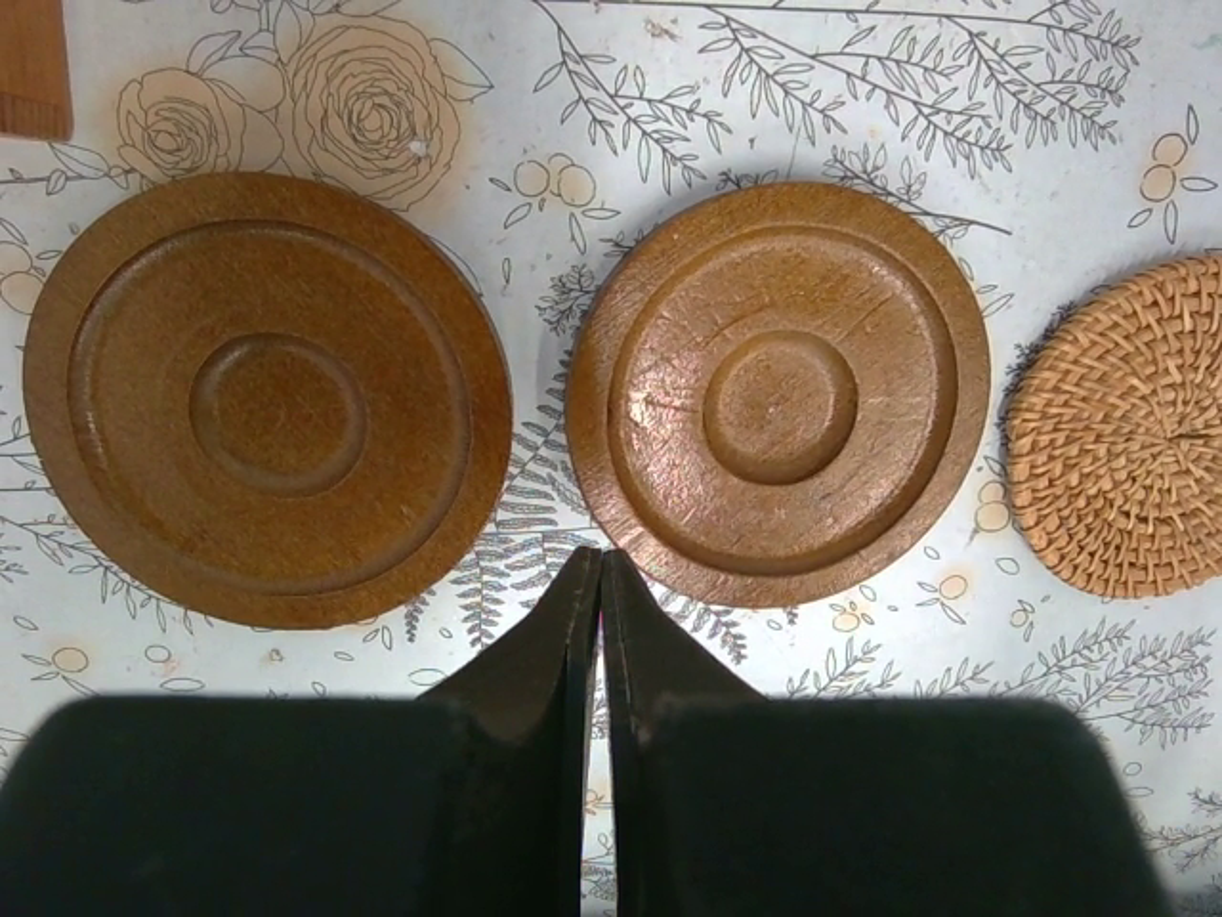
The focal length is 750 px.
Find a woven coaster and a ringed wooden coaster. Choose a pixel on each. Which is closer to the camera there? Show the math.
Woven coaster: pixel (1114, 421), depth ≈ 20.3 cm
Ringed wooden coaster: pixel (270, 386), depth ≈ 17.4 cm
Depths: 17.4 < 20.3
Answer: ringed wooden coaster
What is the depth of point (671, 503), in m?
0.192
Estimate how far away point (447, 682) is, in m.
0.083
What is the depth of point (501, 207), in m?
0.174
